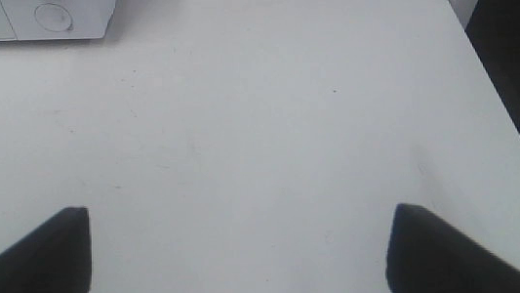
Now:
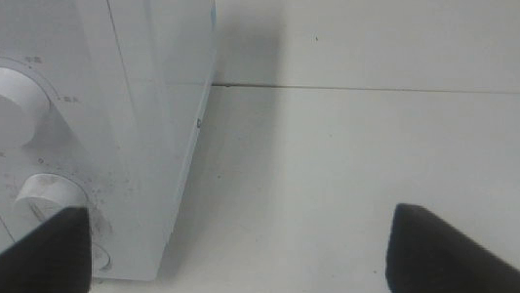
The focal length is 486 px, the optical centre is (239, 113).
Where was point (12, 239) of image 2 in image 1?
[2, 8]
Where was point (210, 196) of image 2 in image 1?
[138, 1]
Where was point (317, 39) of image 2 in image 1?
out of view
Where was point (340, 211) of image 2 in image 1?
[229, 3]
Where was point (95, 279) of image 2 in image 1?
[62, 47]
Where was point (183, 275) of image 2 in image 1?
[123, 41]
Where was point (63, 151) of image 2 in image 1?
out of view
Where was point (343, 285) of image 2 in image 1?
[229, 38]
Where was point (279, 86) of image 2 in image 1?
out of view
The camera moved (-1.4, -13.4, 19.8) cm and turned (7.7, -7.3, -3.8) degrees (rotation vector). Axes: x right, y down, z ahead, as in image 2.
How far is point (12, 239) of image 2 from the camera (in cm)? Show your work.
In image 1: (2, 8)
Lens distortion: small
Without the rotation = (2, 8) rotated by (-7.7, 7.3, 3.8) degrees = (83, 66)
Parallax in y = 66 - 239 = -173 px
Pixels from centre = 66 - 113 = -47 px
Depth = (focal length · move down - pixels from centre · move ahead) / parallax = (486 · (-13.4) - (-47) · 19.8) / (-173) = (-6512.4 - (-930.6)) / (-173) = -5581.8 / (-173) = 32.3 cm
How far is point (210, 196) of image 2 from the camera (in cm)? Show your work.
In image 1: (138, 1)
Lens distortion: small
Without the rotation = (138, 1) rotated by (-7.7, 7.3, 3.8) degrees = (208, 65)
Parallax in y = 65 - 196 = -131 px
Pixels from centre = 65 - 113 = -48 px
Depth = (focal length · move down - pixels from centre · move ahead) / parallax = (486 · (-13.4) - (-48) · 19.8) / (-131) = (-6512.4 - (-950.4)) / (-131) = -5562 / (-131) = 42.5 cm
